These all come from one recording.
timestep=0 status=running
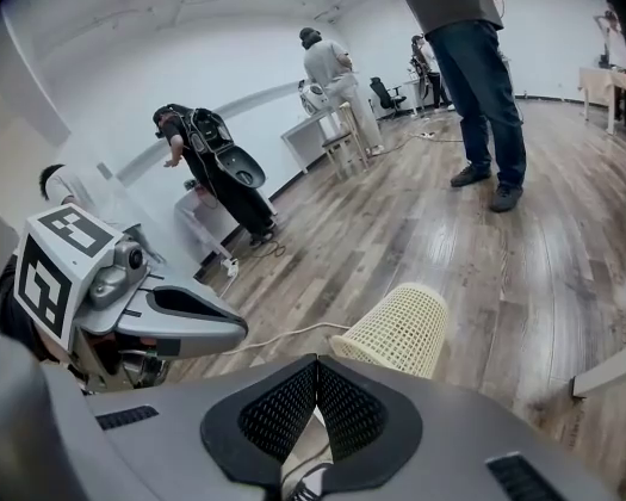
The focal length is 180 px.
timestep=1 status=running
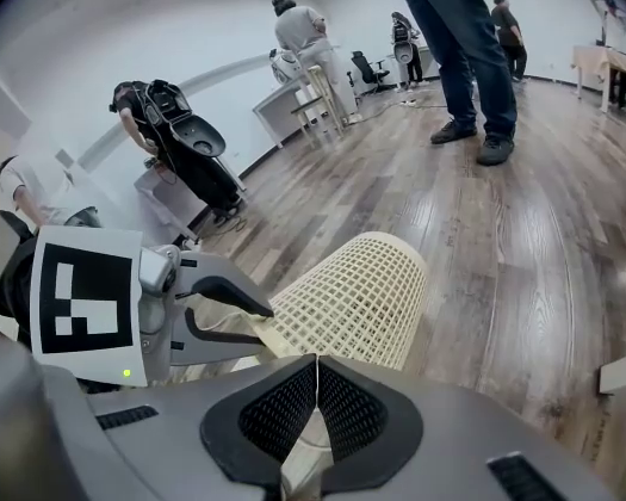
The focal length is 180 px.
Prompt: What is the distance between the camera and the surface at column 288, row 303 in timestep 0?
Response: 87.9 centimetres

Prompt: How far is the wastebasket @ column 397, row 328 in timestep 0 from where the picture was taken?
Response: 33.2 centimetres

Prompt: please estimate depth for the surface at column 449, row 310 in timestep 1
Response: 30.7 centimetres

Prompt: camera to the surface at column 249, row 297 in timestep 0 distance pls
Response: 109.6 centimetres

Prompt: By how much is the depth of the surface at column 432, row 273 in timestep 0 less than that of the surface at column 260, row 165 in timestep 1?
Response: 176.6 centimetres

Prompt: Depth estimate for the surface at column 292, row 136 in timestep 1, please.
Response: 269.2 centimetres

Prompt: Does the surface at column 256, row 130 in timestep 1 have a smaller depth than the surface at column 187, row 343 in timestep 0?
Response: no

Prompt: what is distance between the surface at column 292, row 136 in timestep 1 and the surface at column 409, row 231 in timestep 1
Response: 291.3 centimetres

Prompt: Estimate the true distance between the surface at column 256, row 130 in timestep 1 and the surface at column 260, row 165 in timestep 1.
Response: 51.4 centimetres

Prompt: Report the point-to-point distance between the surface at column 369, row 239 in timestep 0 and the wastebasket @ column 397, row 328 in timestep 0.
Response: 64.5 centimetres

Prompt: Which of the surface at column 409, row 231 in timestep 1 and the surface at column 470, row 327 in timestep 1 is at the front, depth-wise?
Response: the surface at column 470, row 327 in timestep 1

